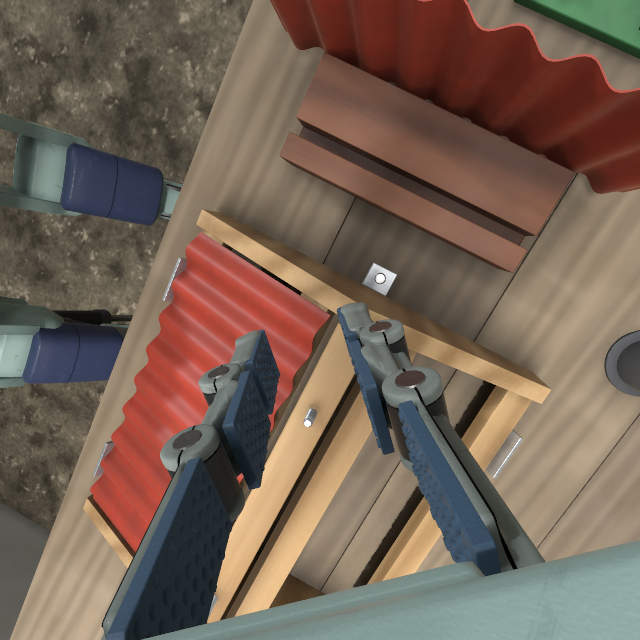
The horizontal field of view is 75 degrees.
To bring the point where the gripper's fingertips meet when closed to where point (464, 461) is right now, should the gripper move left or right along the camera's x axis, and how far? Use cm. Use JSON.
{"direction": "right", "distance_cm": 3.6}

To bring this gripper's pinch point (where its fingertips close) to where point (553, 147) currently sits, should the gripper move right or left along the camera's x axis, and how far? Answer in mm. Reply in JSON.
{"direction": "right", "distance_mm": 169}

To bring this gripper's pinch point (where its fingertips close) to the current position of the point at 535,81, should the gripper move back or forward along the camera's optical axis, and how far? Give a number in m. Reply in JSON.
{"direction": "forward", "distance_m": 0.037}

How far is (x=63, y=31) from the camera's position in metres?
1.158

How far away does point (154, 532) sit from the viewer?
86 millimetres

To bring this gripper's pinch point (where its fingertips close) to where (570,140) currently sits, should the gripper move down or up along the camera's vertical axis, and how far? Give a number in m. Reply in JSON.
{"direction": "up", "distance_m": 0.134}

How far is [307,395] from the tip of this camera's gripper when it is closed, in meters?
0.104

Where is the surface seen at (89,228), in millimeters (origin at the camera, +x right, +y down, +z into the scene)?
(-696, -276, 1254)

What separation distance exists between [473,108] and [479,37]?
11.1 centimetres

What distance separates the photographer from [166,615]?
0.078 metres

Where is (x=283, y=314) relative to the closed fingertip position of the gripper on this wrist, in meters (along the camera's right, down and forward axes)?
(-0.021, -0.021, 0.124)

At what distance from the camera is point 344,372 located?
262 mm

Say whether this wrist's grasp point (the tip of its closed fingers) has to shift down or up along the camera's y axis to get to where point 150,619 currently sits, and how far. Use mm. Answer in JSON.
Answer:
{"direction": "down", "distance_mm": 35}

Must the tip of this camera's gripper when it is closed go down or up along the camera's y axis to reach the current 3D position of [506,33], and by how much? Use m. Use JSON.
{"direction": "up", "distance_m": 0.149}

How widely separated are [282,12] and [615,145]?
22.2cm

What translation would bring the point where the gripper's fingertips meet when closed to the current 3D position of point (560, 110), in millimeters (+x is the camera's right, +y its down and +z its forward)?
(137, -133, 59)

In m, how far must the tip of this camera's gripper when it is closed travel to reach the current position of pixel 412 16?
0.177

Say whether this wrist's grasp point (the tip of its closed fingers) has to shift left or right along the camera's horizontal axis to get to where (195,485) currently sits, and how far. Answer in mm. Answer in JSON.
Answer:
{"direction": "left", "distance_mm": 25}

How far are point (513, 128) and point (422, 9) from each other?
135 mm

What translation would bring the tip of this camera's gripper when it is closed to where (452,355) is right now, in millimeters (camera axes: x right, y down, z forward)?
(97, 7, 120)
